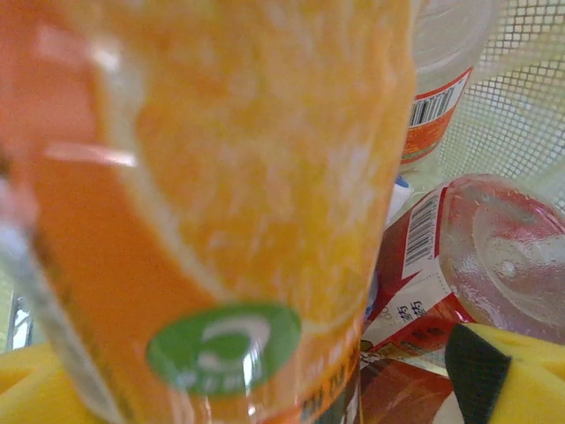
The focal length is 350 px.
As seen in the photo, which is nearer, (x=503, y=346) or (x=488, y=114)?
(x=503, y=346)

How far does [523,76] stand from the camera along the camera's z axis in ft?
0.469

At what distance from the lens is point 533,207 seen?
0.436 ft

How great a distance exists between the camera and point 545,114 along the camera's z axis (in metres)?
0.141

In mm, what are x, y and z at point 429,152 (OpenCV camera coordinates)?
(82, -33, 188)

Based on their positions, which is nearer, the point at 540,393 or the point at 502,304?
the point at 540,393

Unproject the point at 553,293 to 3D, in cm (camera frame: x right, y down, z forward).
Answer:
(9.3, 2.7, 11.7)

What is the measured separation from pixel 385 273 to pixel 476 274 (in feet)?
0.113

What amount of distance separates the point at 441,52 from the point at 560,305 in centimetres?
9.2

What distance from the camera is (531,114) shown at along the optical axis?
0.147 meters

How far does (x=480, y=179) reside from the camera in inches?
5.25

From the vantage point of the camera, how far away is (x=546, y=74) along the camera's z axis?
134 millimetres

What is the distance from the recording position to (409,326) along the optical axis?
13.0cm

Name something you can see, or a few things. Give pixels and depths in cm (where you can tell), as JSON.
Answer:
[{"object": "red-labelled bottle", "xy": [494, 247], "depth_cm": 12.2}, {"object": "orange-labelled bottle", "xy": [265, 177]}]

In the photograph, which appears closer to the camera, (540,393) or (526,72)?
(540,393)

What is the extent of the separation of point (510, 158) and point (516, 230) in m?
0.054

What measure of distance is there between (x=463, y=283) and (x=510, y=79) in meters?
0.097

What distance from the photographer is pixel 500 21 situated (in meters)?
0.134
